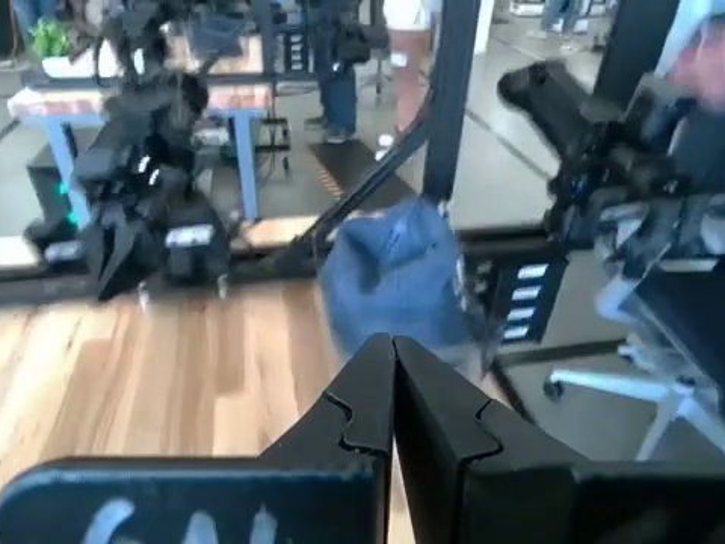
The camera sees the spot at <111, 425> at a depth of 0.504 m.
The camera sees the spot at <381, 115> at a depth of 3.736 m.
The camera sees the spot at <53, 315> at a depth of 0.643 m.
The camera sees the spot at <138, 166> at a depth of 0.458 m.
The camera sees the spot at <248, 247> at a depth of 0.747 m.
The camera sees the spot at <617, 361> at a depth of 1.855 m.
